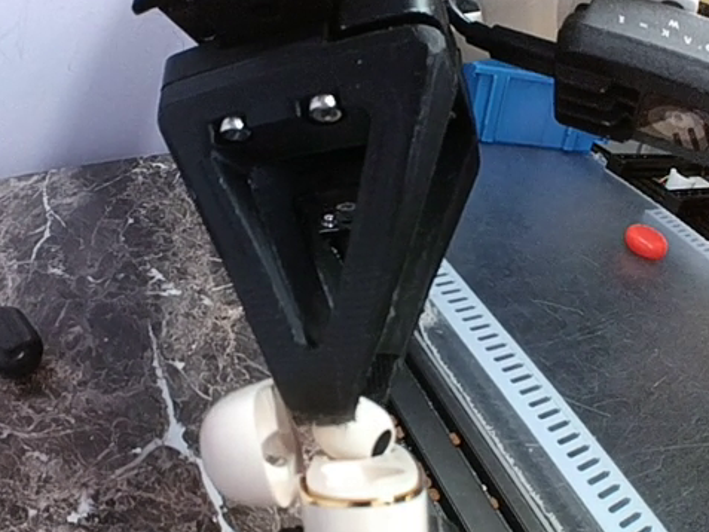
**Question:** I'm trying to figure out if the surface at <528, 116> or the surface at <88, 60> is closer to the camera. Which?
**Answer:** The surface at <88, 60>.

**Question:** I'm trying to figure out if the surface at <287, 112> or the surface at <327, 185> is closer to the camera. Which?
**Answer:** The surface at <287, 112>.

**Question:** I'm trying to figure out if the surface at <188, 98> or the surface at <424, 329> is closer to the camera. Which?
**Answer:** The surface at <188, 98>.

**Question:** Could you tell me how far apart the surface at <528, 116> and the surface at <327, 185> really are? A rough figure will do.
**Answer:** 0.62 meters.

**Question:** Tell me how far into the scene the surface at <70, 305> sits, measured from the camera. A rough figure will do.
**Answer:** 0.35 meters.

